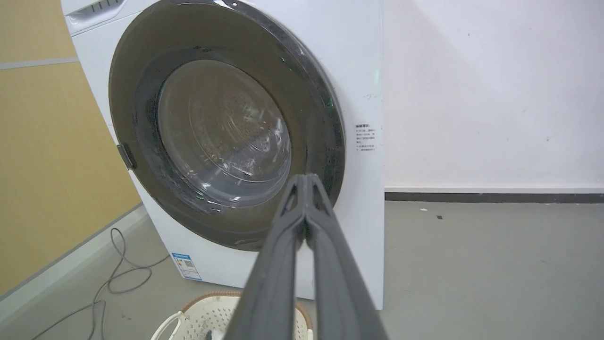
Comparing the white washing machine near (x=363, y=70) with point (x=389, y=102), the nearer to the camera is the white washing machine near (x=363, y=70).
Seen from the camera, point (x=381, y=241) lies at a depth of 468 mm.
From the viewpoint of this photo, point (x=387, y=72) is 790 mm away.
The camera depth at point (x=178, y=295) is 732 mm.
